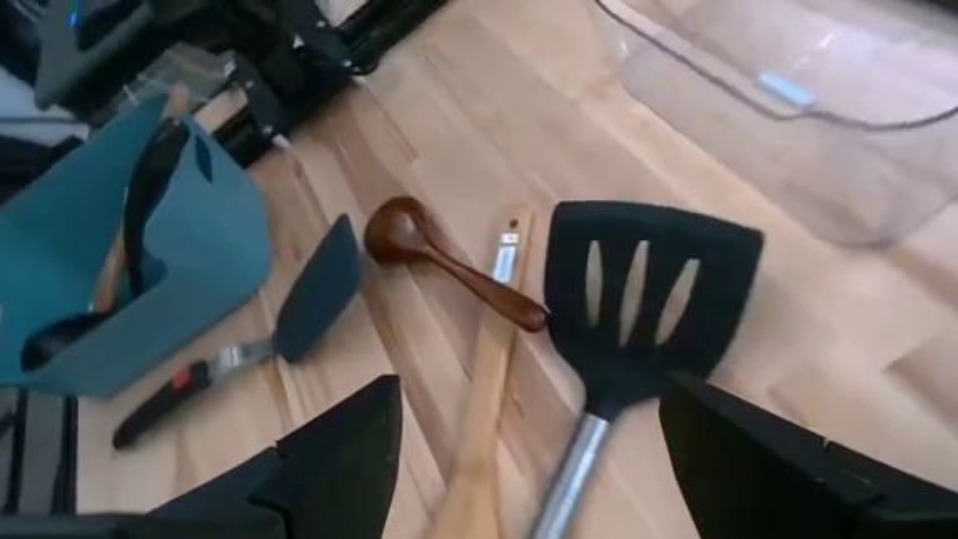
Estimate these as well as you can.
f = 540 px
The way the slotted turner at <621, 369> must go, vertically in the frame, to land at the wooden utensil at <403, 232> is up.
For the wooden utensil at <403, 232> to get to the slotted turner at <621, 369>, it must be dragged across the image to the right.
